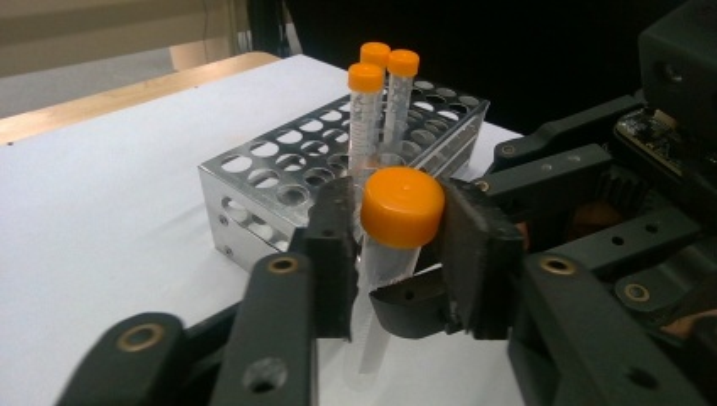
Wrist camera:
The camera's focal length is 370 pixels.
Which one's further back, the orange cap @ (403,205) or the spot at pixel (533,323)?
orange cap @ (403,205)

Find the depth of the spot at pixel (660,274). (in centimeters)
9.3

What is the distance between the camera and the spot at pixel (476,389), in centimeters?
20.4

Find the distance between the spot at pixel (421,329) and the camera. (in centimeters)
10.9

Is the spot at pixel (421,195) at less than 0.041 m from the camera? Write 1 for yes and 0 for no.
0

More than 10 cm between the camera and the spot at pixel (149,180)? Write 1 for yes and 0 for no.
1

